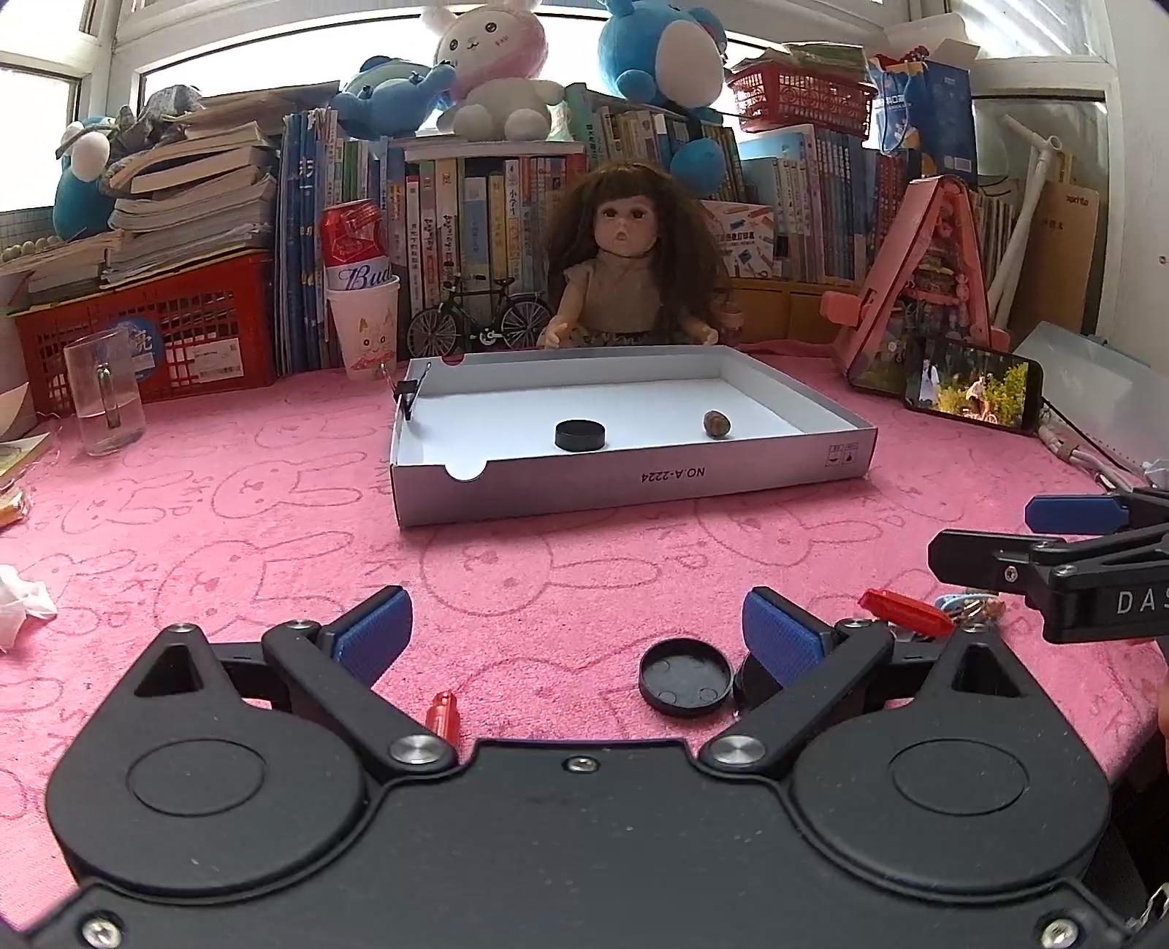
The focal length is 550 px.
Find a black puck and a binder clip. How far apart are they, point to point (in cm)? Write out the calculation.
Black puck: pixel (580, 434), depth ≈ 35.9 cm
Binder clip: pixel (405, 394), depth ≈ 36.9 cm
Offset in the image plane ≈ 12.6 cm
Depth offset = 36.9 - 35.9 = 1.0 cm
Distance = sqrt(offset in the image plane^2 + depth offset^2) = sqrt(12.6^2 + 1.0^2) = 12.6 cm
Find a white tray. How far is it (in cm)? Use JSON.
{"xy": [628, 482], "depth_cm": 29.0}
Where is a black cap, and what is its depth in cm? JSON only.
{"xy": [684, 686], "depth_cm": 17.9}
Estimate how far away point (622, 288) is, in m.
0.541
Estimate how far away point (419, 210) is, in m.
0.554
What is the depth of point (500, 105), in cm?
56.0
